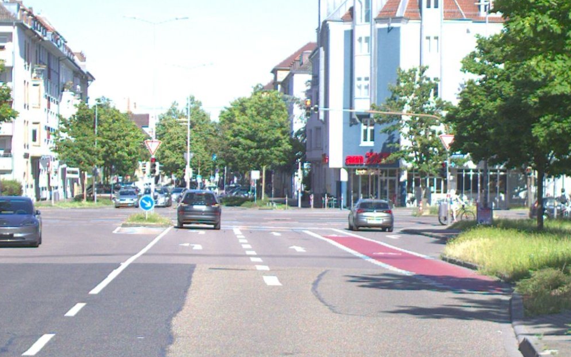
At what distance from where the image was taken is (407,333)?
2131 centimetres

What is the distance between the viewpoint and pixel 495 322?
79.4 feet

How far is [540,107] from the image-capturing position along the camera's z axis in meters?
66.8

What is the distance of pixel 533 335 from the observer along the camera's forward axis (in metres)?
22.1

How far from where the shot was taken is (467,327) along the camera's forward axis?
22.9 meters

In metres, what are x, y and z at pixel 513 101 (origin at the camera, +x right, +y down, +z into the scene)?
(7.72, -2.57, 66.79)

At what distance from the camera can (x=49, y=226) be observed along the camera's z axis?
183 ft

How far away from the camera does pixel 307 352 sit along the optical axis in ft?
60.5

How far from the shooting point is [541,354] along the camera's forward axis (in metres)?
19.4

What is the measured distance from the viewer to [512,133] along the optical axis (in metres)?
68.1

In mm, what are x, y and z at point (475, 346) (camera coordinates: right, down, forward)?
(1960, 1721, 20279)
